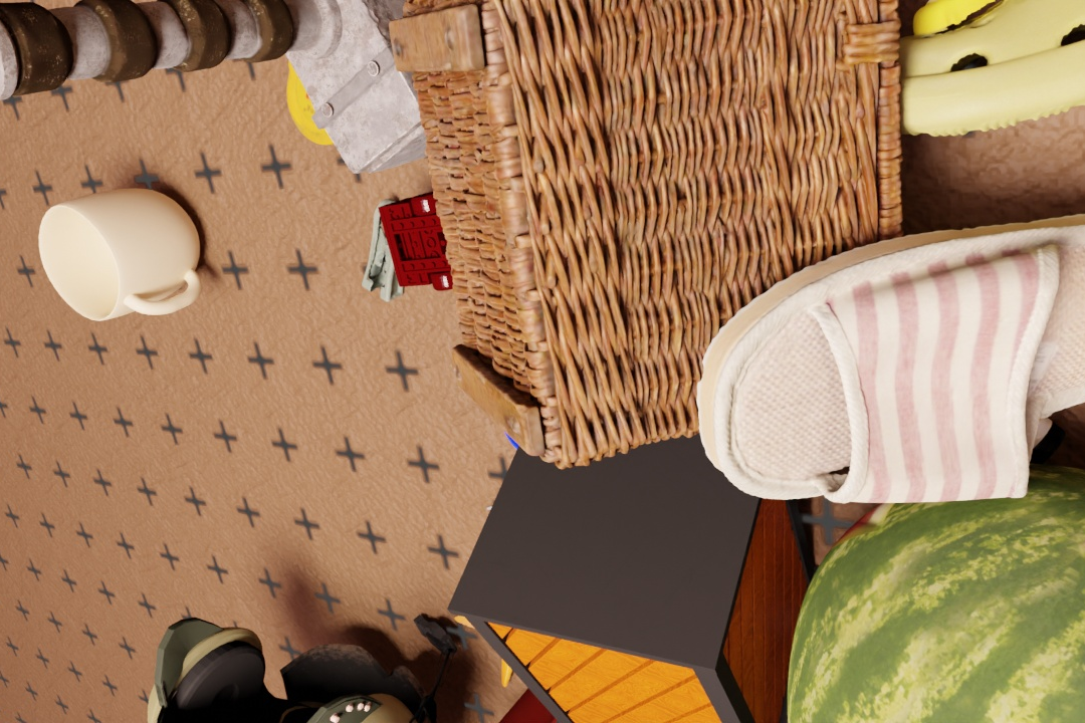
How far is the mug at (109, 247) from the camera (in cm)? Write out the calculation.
Opposite edges: (38, 252), (200, 252)
True size ≈ 13.5 cm
Apparent size = 200 − 38 = 162 px
Focal length ≈ 920 px
Distance from the camera = focal length × true size / apparent size = 920 × 13.5 / 162 = 76.7 cm
